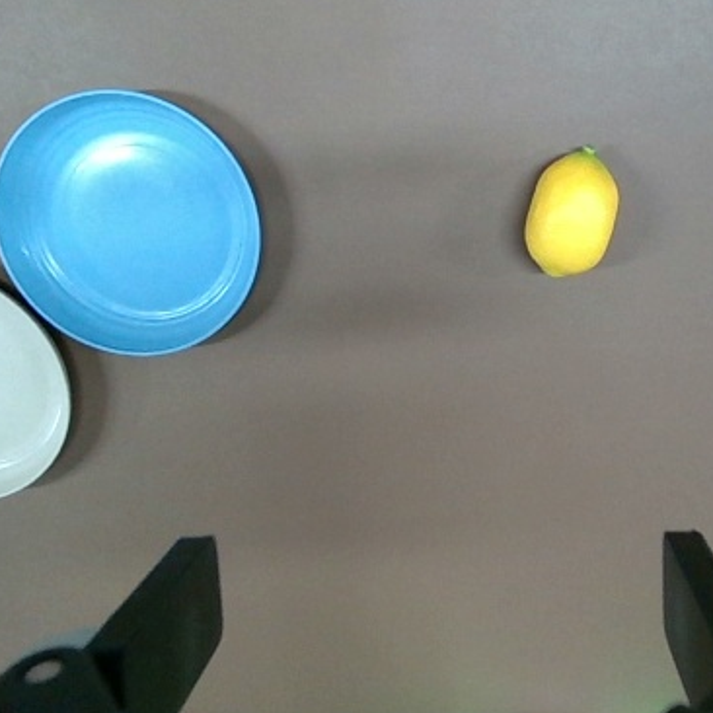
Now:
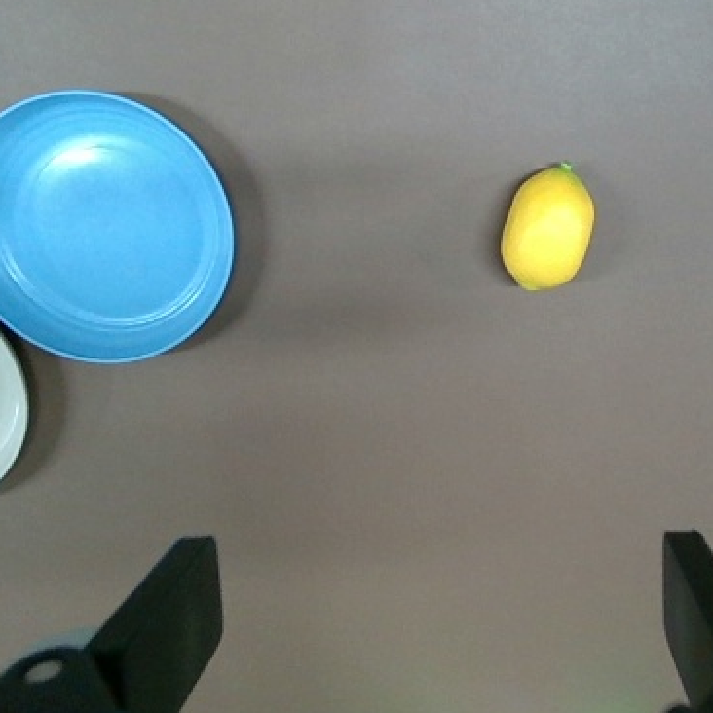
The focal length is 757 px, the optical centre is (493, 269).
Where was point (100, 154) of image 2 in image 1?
[130, 152]
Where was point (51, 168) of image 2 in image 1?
[84, 167]
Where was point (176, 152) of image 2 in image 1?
[202, 148]
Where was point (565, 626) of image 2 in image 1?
[600, 613]
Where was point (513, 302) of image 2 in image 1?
[538, 289]
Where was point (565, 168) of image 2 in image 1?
[589, 152]
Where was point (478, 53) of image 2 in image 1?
[497, 38]
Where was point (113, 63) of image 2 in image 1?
[140, 61]
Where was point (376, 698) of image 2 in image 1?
[414, 682]
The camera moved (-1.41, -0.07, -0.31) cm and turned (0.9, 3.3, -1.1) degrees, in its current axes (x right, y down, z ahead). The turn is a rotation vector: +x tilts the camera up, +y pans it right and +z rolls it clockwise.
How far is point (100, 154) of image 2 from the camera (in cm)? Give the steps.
Same point in image 1: (130, 152)
Lens distortion: small
Without the rotation = (130, 152) rotated by (-0.9, -3.3, 1.1) degrees = (78, 153)
Disparity in x = 78 - 100 = -22 px
Pixels from centre = 78 - 493 = -415 px
Depth = (focal length * move right - pixels from centre * move ahead) / disparity = (757 * (-1.41) - (-415) * (-0.31)) / (-22) = (-1067.37 - 128.65) / (-22) = -1196.02 / (-22) = 54.4 cm
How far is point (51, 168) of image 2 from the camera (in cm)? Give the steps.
Same point in image 1: (84, 167)
Lens distortion: small
Without the rotation = (84, 167) rotated by (-0.9, -3.3, 1.1) degrees = (29, 167)
Disparity in x = 29 - 51 = -22 px
Pixels from centre = 29 - 493 = -464 px
Depth = (focal length * move right - pixels from centre * move ahead) / disparity = (757 * (-1.41) - (-464) * (-0.31)) / (-22) = (-1067.37 - 143.84) / (-22) = -1211.21 / (-22) = 55.1 cm
